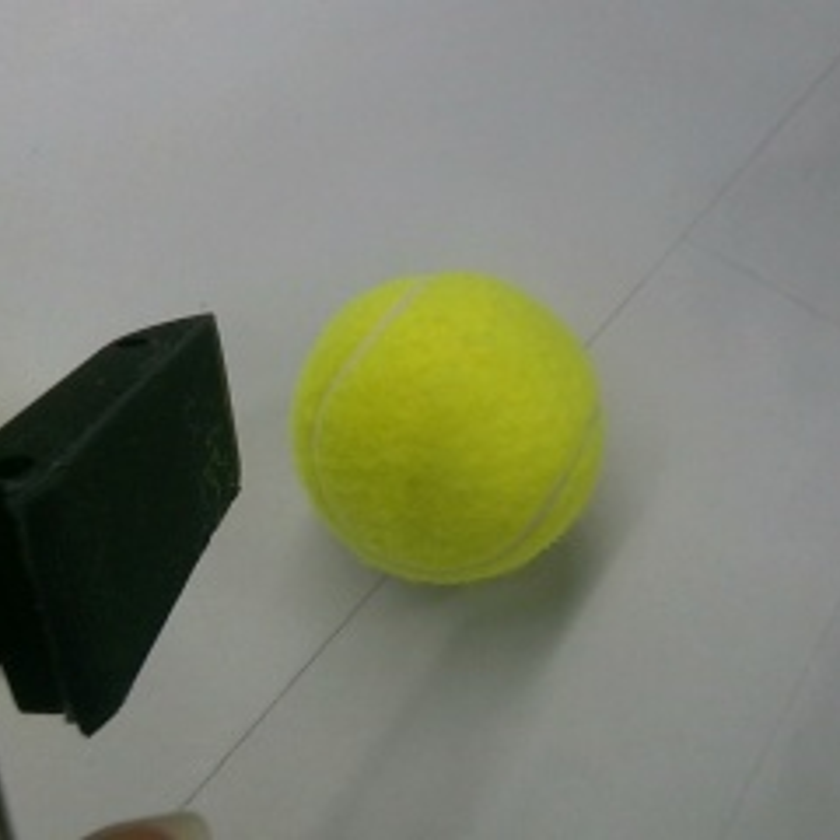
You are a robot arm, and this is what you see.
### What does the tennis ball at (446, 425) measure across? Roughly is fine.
0.06 m

